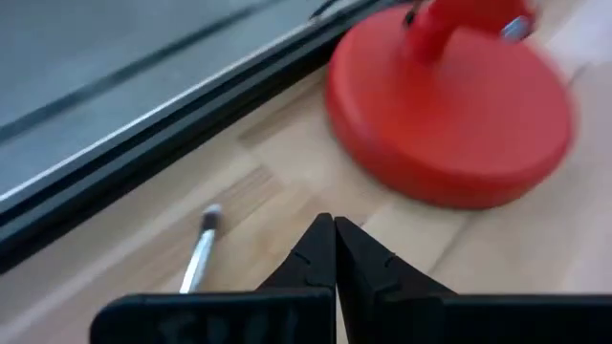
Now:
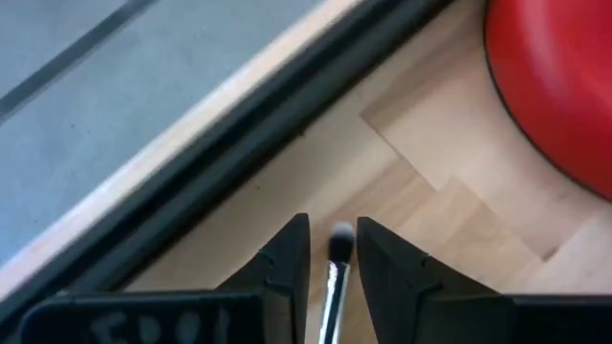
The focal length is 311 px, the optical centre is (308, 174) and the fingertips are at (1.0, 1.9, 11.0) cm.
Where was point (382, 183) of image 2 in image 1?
[246, 182]
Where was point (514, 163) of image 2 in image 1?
[339, 171]
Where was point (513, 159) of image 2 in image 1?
[338, 168]
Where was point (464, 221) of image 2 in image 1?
[301, 206]
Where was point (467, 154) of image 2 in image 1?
[308, 165]
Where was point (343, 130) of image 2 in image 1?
[223, 148]
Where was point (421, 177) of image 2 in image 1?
[273, 178]
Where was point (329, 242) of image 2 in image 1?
[204, 217]
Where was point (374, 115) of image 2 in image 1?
[247, 138]
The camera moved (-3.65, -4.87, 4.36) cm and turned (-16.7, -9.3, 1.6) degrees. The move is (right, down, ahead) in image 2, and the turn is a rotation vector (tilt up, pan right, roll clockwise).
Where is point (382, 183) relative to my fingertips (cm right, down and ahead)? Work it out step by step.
In image 1: (246, 182)
Lens distortion: small
Without the rotation = (246, 182) rotated by (16.7, 9.3, -1.6) degrees = (295, 91)
Shift in y = 91 - 183 = -92 px
Pixels from centre = 91 - 174 = -83 px
Depth = (focal length · move down - pixels from centre · move ahead) / shift = (311 · (-4.87) - (-83) · 4.36) / (-92) = (-1514.57 - (-361.88)) / (-92) = -1152.69 / (-92) = 12.5 cm
Right of the camera = (x - centre x) · depth / focal length = (382 - 308) · 12.5 / 311 = 3.0 cm
Down from the camera = (y - centre y) · depth / focal length = (183 - 174) · 12.5 / 311 = 0.4 cm
From the fingertips = (right, down, depth) - fingertips = (3.0, 0.4, 12.5) - (1.0, 1.9, 11.0) = (2.0, -1.5, 1.5) cm
Between the fingers? no
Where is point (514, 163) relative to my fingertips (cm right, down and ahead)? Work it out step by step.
In image 1: (339, 171)
Lens distortion: small
Without the rotation = (339, 171) rotated by (16.7, 9.3, -1.6) degrees = (393, 74)
Shift in x = 393 - 514 = -121 px
Pixels from centre = 393 - 308 = 85 px
Depth = (focal length · move right - pixels from centre · move ahead) / shift = (311 · (-3.65) - 85 · 4.36) / (-121) = (-1135.15 - 370.6) / (-121) = -1505.75 / (-121) = 12.4 cm
Right of the camera = (x - centre x) · depth / focal length = (514 - 308) · 12.4 / 311 = 8.2 cm
Down from the camera = (y - centre y) · depth / focal length = (163 - 174) · 12.4 / 311 = -0.4 cm
From the fingertips = (right, down, depth) - fingertips = (8.2, -0.4, 12.4) - (1.0, 1.9, 11.0) = (7.2, -2.3, 1.4) cm
Between the fingers? no
